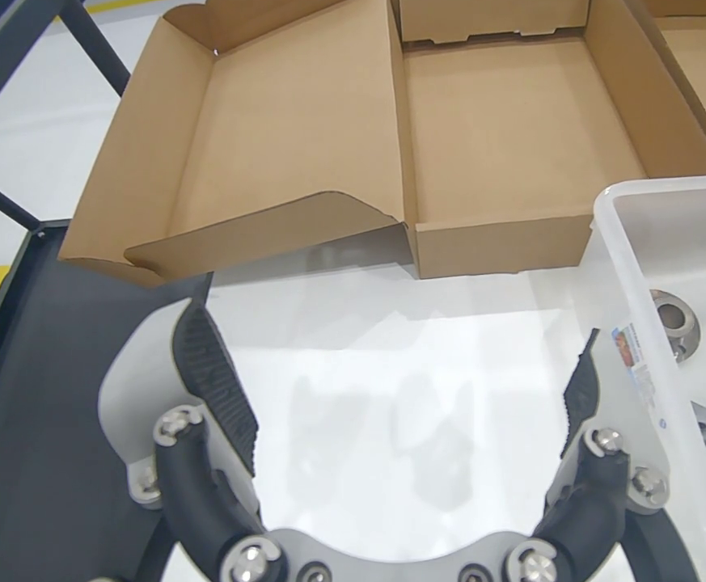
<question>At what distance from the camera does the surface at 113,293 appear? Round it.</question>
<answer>50 centimetres.</answer>
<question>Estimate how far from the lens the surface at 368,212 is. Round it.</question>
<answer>24 centimetres.</answer>
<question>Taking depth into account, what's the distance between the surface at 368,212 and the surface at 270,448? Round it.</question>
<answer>17 centimetres.</answer>
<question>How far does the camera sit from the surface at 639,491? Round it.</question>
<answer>7 centimetres.</answer>
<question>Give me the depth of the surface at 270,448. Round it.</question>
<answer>26 centimetres.</answer>
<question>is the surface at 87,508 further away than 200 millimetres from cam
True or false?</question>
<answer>True.</answer>
